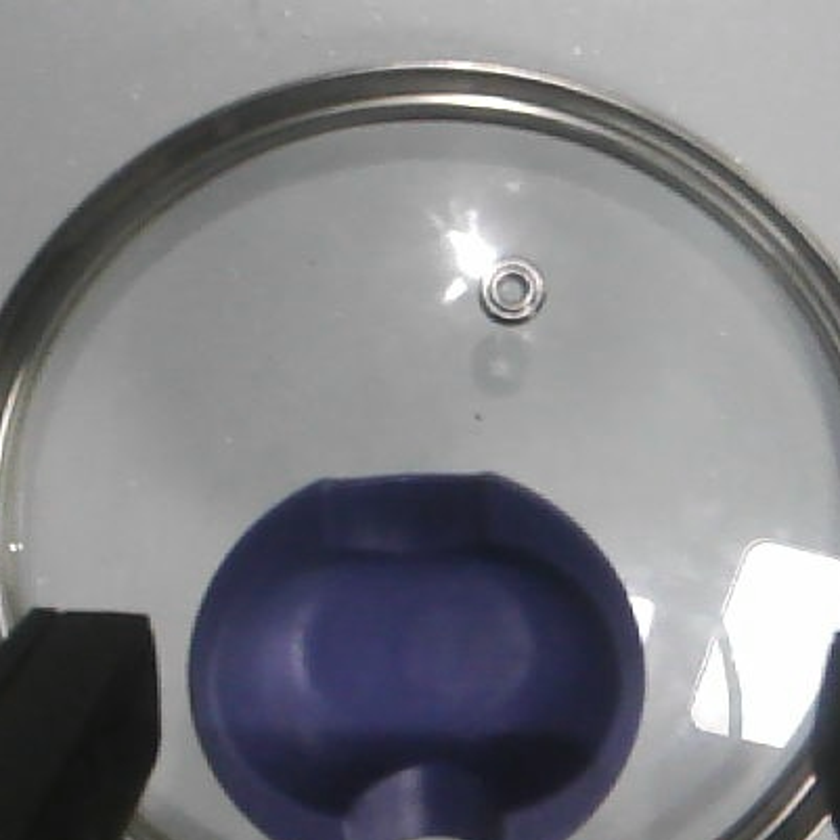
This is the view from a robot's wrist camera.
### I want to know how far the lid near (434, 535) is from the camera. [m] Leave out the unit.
0.14

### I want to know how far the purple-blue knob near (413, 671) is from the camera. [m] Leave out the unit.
0.15

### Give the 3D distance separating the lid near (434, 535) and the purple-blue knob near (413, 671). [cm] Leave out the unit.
2

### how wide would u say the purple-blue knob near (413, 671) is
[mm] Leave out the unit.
61

